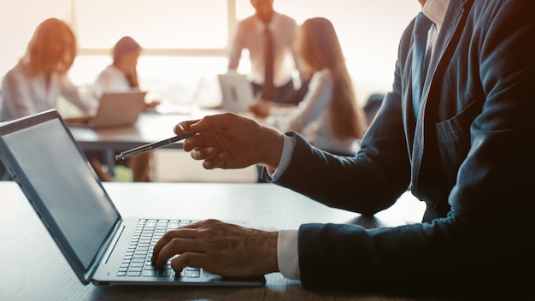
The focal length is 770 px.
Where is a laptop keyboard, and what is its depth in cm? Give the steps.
Location: (145, 249)
Opposite edges: (126, 276), (181, 220)
Size in the image = √((181 - 126)² + (276 - 220)²) = 78 px
Physical size ≈ 14.6 cm
Depth = focal length · physical size / size in the image = 770 · 14.6 / 78 = 144.1 cm
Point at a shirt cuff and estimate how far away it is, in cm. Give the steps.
Location: (288, 254)
Opposite edges: (285, 230), (291, 278)
Size in the image = √((291 - 285)² + (278 - 230)²) = 48 px
Physical size ≈ 8.5 cm
Depth = focal length · physical size / size in the image = 770 · 8.5 / 48 = 136.4 cm
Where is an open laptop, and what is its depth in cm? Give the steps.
Location: (119, 109)
Opposite edges: (90, 123), (146, 93)
Size in the image = √((146 - 90)² + (123 - 93)²) = 64 px
Physical size ≈ 24.6 cm
Depth = focal length · physical size / size in the image = 770 · 24.6 / 64 = 296.0 cm
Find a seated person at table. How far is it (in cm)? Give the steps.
Location: (123, 84)
Opposite edges: (118, 41), (142, 181)
Size in the image = √((142 - 118)² + (181 - 41)²) = 142 px
Physical size ≈ 76.9 cm
Depth = focal length · physical size / size in the image = 770 · 76.9 / 142 = 417.0 cm
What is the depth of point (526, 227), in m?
1.30
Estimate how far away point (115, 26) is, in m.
4.62
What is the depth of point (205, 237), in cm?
137.2
